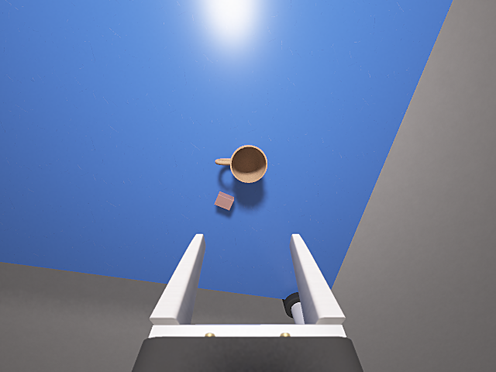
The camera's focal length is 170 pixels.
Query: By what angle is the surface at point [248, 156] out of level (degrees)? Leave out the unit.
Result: 0
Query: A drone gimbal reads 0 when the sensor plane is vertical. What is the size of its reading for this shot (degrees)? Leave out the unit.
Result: 75
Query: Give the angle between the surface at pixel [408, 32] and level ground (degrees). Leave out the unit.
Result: 0
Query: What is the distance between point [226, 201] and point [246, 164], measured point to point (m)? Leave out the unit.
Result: 0.10
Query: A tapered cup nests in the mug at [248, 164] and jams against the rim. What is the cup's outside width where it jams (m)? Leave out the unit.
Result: 0.07
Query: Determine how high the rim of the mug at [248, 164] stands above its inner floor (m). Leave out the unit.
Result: 0.07
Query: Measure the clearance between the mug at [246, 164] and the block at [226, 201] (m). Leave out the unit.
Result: 0.07
